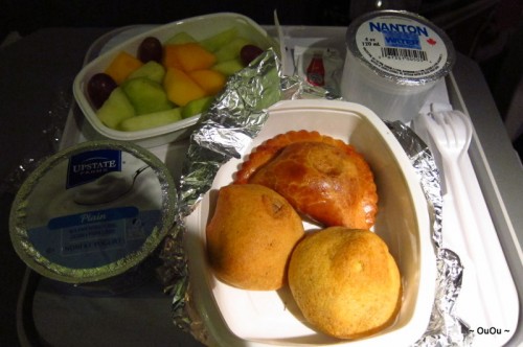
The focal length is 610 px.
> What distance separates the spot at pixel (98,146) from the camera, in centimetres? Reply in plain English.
Relative to the camera, the spot at pixel (98,146) sits at a depth of 37.0 cm.
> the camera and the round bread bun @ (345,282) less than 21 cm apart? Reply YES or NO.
NO.
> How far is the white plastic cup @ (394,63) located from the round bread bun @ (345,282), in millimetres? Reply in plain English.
The actual distance between the white plastic cup @ (394,63) and the round bread bun @ (345,282) is close to 154 mm.
